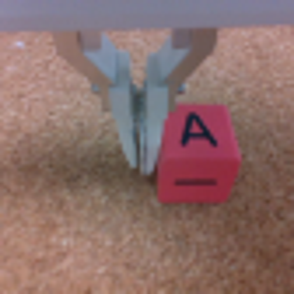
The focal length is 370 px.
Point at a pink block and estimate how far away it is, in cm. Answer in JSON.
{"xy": [201, 159], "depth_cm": 15.6}
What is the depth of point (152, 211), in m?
0.180
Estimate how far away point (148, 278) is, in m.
0.158
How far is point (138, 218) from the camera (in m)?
0.177
